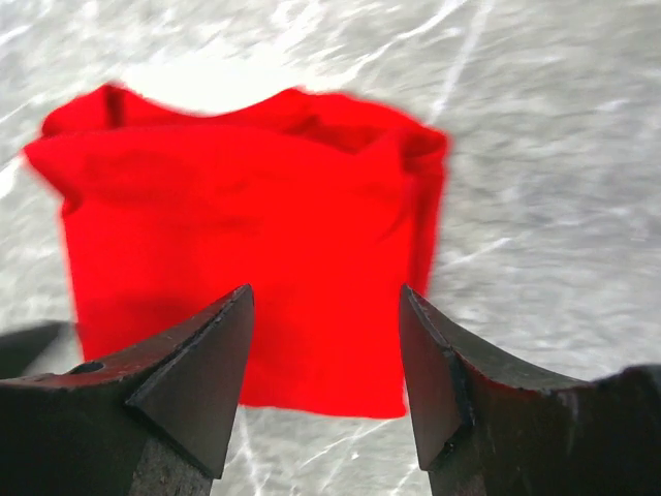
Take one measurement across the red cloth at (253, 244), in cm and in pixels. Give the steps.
Physical size: about 25.4 cm
Edge pixels: (62, 222), (429, 265)
Size in pixels = sqrt((429 - 62)^2 + (265 - 222)^2) = 370 px
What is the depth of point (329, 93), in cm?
26.1
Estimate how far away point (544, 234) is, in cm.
26.7
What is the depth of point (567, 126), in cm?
25.0
